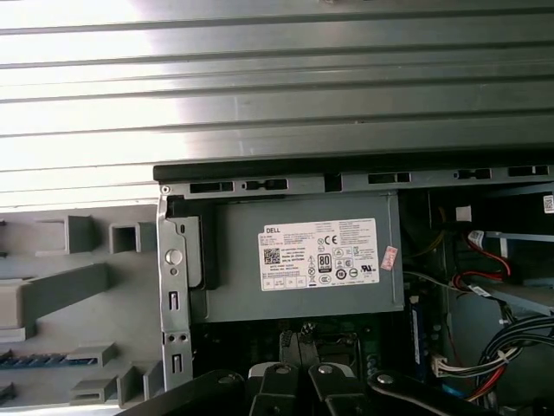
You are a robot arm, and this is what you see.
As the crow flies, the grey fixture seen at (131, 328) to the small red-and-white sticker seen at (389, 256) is twenty-nine centimetres.
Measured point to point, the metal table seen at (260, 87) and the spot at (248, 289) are twenty-five centimetres apart.
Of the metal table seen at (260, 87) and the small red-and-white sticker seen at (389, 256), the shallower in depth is the small red-and-white sticker.
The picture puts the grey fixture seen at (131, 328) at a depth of thirty-seven centimetres.
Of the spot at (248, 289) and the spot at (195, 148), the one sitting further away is the spot at (195, 148).
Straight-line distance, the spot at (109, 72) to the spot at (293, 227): thirty centimetres.
